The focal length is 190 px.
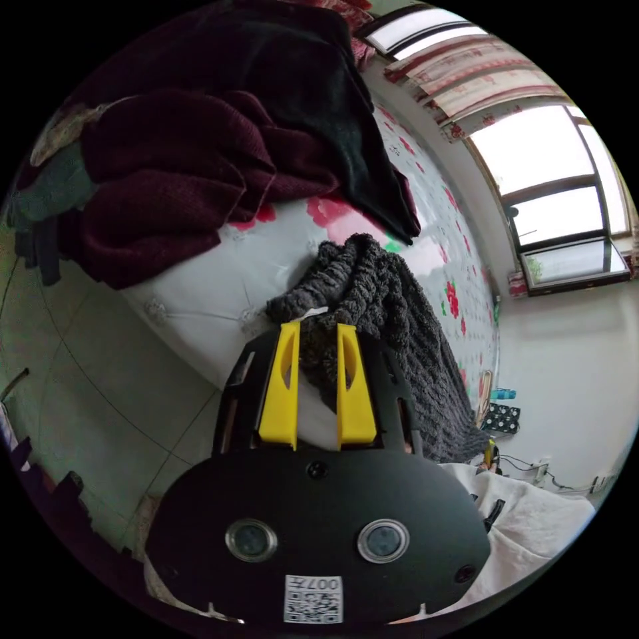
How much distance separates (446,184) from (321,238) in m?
1.939

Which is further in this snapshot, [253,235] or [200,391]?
[200,391]

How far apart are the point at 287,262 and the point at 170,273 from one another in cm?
15.9

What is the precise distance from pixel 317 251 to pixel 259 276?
0.335ft

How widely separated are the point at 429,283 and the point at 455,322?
287 millimetres

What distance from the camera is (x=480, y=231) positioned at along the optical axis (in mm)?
1496

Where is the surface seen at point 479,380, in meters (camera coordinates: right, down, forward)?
(1.109, 0.389, 1.009)

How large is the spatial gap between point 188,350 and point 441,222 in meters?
1.198

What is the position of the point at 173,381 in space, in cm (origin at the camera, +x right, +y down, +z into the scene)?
(-76.6, 28.8, 76.1)

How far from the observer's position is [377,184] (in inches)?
14.29

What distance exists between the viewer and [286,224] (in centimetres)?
26.9

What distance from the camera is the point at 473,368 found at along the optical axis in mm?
887

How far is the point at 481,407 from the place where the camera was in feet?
3.306

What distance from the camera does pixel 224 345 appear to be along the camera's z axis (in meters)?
0.208

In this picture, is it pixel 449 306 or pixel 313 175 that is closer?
pixel 313 175

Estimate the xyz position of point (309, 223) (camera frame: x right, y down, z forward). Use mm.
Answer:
(-21, -173, 295)

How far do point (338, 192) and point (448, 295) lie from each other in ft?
2.039

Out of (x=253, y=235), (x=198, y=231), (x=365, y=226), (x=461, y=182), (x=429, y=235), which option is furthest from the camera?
(x=461, y=182)

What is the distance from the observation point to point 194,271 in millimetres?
188

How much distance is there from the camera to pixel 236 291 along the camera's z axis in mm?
216

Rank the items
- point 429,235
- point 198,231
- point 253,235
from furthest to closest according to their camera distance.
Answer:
point 429,235, point 253,235, point 198,231

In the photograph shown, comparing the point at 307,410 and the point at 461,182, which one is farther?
the point at 461,182

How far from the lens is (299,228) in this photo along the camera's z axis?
28.2cm
